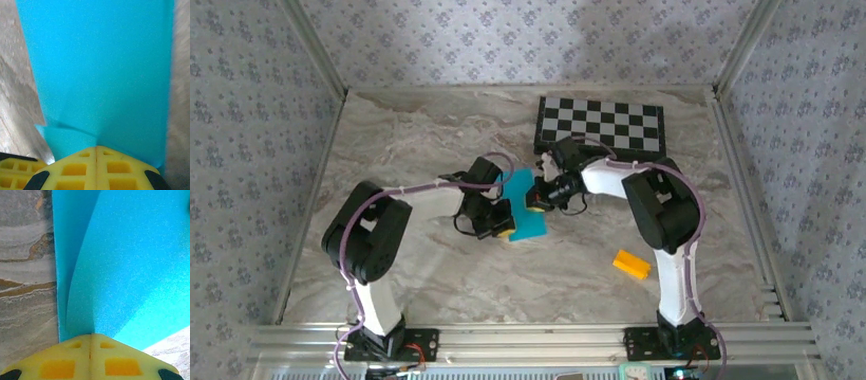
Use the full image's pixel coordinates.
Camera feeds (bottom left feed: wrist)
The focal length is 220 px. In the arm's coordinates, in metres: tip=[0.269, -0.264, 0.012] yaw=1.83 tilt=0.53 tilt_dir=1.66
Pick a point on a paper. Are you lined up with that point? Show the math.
Paper: at (138, 258)
Where the gripper would land: (86, 345)
Gap right in the image ≈ 0.022 m
Gap up in the image ≈ 0.037 m
Image right, in the arm's axes = (cos(yaw), sin(yaw)) = (cos(1.83), sin(1.83)) = (-0.256, 0.967)
Image up, in the arm's axes = (-sin(yaw), cos(yaw)) = (-0.967, -0.256)
Move = gap right × image right + gap up × image up = 0.022 × (-0.256, 0.967) + 0.037 × (-0.967, -0.256) = (-0.041, 0.012) m
Target = tip + move = (0.269, -0.264) + (-0.041, 0.012) = (0.228, -0.252) m
Length of the move = √((-0.041)² + 0.012²) = 0.043 m
Lined up (within 0.02 m)? 0.043 ≥ 0.02, so no
